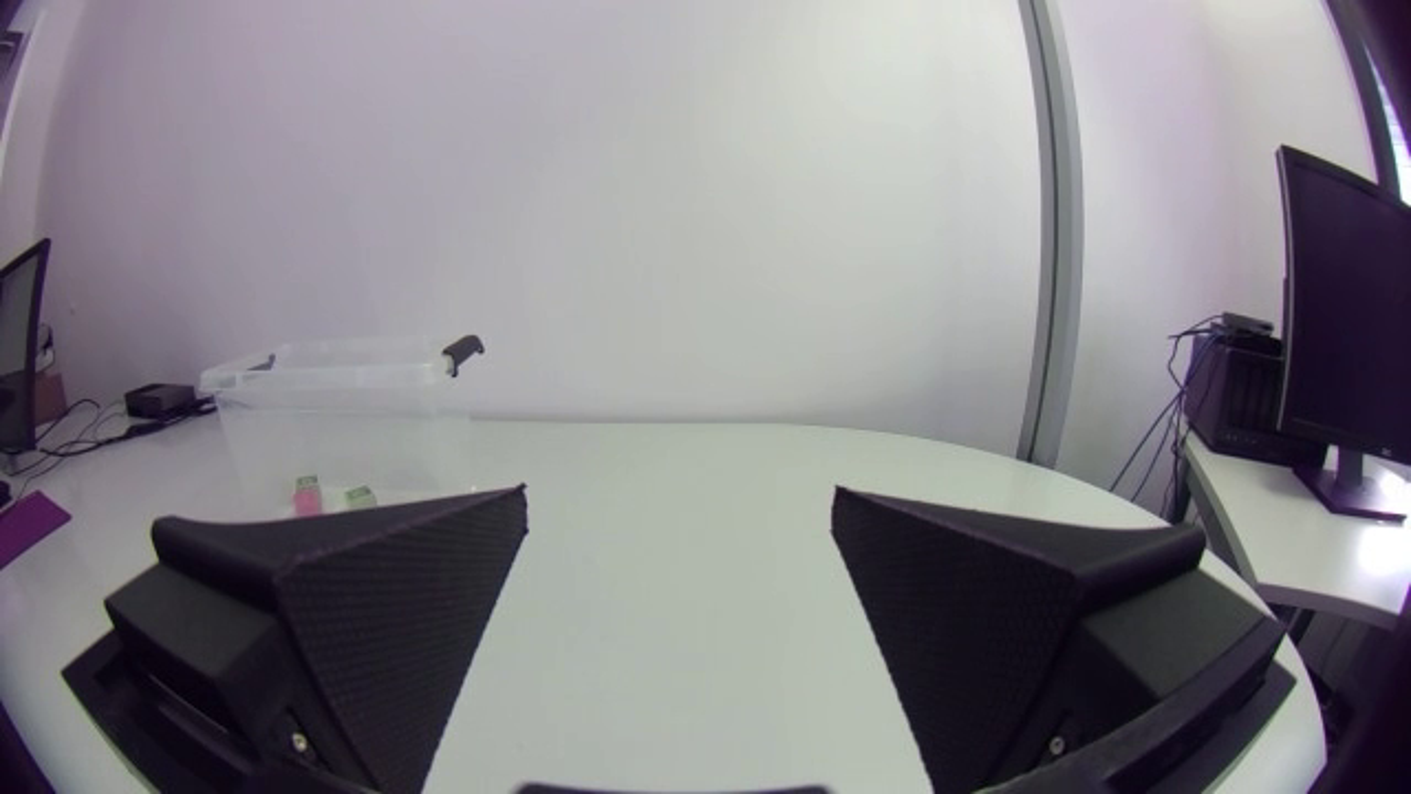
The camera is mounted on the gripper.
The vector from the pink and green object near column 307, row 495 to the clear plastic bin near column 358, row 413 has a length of 4.9 inches.
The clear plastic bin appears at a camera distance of 14.8 inches.
